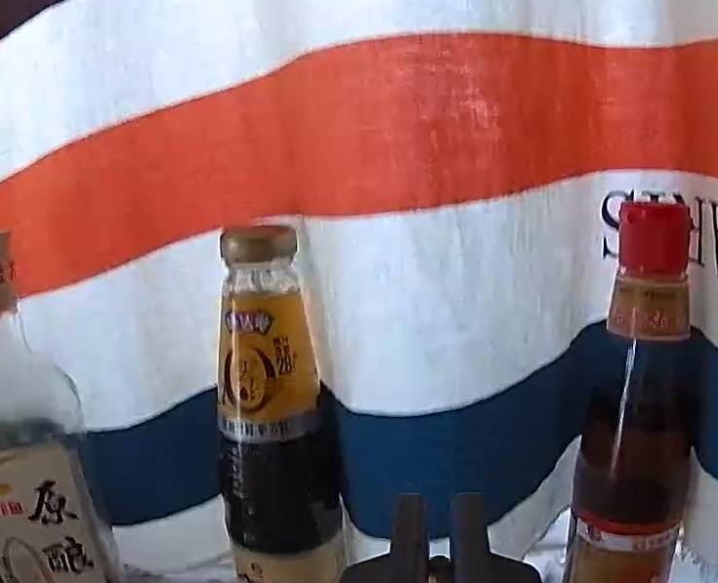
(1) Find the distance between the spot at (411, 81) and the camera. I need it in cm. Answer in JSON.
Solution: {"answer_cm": 20.3}
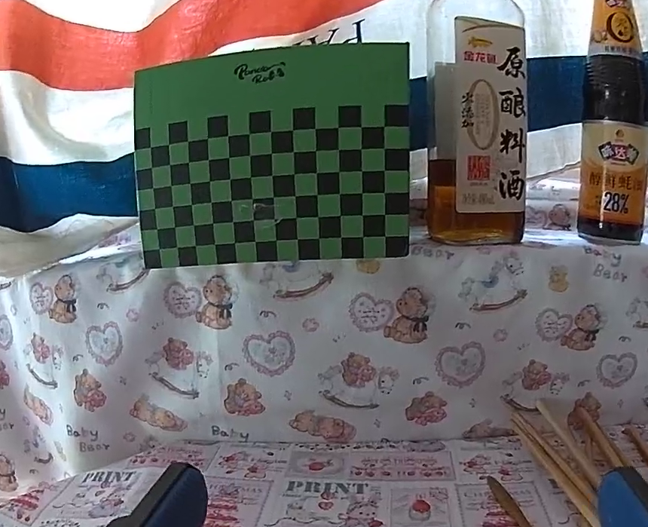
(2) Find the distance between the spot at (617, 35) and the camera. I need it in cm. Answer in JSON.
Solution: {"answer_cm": 28.8}
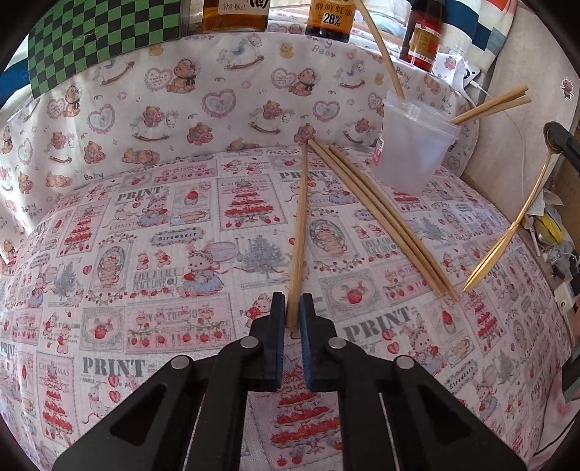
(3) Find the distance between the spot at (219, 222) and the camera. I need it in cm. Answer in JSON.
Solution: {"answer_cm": 17.3}
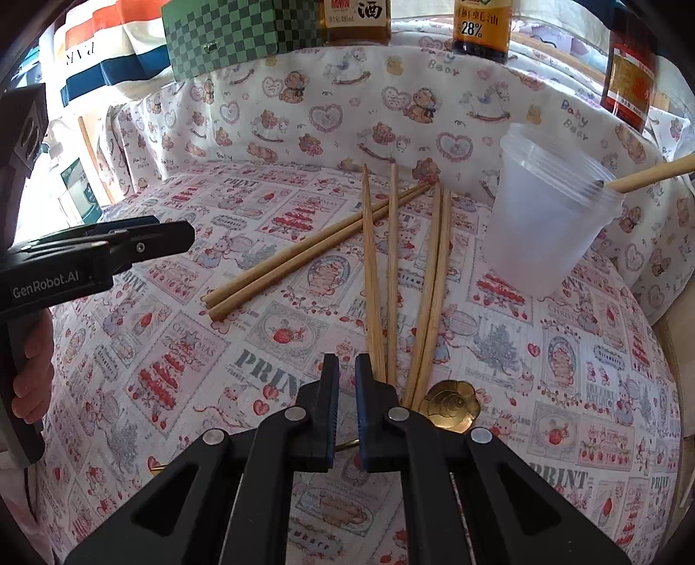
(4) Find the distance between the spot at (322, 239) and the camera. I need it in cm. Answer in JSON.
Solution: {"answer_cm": 20.1}
